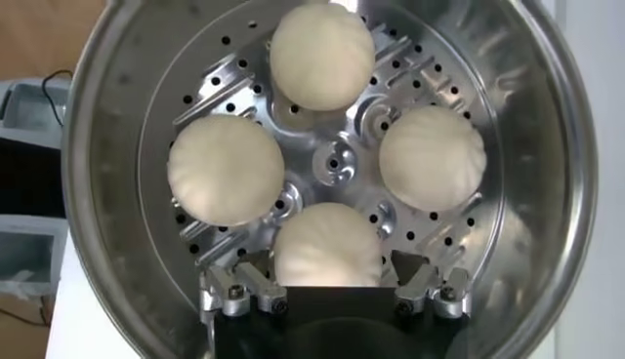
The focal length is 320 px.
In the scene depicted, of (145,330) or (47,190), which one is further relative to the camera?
(47,190)

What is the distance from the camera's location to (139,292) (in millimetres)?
173

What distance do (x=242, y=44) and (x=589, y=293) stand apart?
1.546 feet

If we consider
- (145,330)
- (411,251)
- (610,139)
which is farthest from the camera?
(610,139)

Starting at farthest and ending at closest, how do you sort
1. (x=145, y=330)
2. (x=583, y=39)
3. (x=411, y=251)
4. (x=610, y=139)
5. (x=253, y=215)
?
(x=583, y=39)
(x=610, y=139)
(x=411, y=251)
(x=253, y=215)
(x=145, y=330)

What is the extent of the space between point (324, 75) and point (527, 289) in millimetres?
182

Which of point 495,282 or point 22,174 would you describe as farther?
point 22,174

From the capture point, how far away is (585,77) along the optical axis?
0.413m

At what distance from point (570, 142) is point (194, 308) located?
0.260m

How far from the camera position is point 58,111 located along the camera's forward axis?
0.905 m

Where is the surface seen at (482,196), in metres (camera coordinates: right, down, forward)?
(0.132, 0.012, 0.252)

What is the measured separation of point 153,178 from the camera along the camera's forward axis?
9.07 inches

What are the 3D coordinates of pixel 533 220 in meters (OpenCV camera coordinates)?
(0.142, 0.026, 0.207)

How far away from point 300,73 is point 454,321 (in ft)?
0.555

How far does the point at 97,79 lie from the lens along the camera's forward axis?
171 mm

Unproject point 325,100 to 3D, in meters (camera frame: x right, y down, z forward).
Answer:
(0.007, -0.056, 0.222)

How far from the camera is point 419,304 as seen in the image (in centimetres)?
14.9

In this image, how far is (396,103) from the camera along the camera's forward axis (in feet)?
0.830

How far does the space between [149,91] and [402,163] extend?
7.40 inches

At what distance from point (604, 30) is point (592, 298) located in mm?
327

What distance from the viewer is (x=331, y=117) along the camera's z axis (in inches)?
9.77

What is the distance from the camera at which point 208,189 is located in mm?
192

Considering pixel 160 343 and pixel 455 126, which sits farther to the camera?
pixel 455 126
